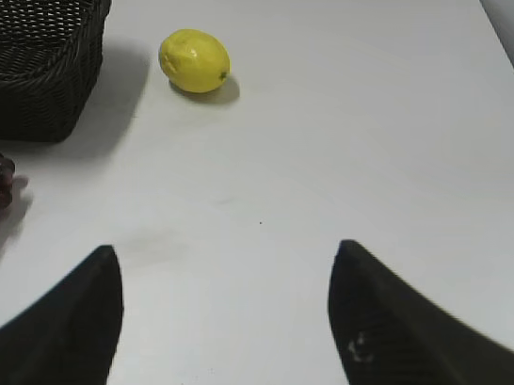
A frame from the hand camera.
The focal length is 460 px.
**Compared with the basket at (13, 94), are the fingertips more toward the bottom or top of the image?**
Bottom

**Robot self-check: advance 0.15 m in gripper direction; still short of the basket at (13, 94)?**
Yes

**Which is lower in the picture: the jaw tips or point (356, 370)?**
Point (356, 370)

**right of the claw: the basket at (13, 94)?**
No

